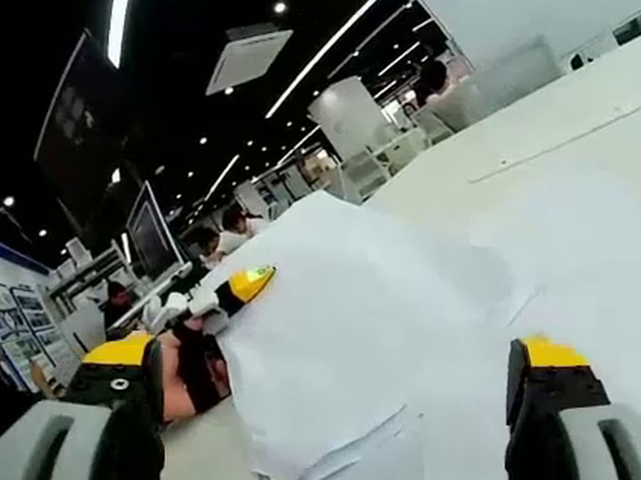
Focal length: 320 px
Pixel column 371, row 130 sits 204.6 inches from the camera.
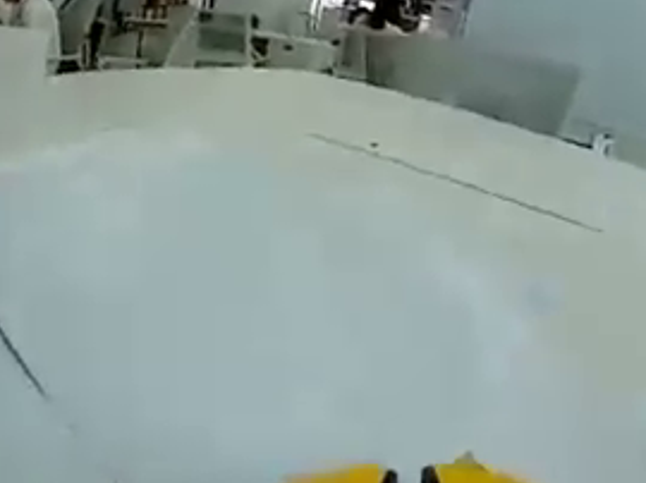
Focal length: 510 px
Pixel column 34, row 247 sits 8.2 inches from the camera.
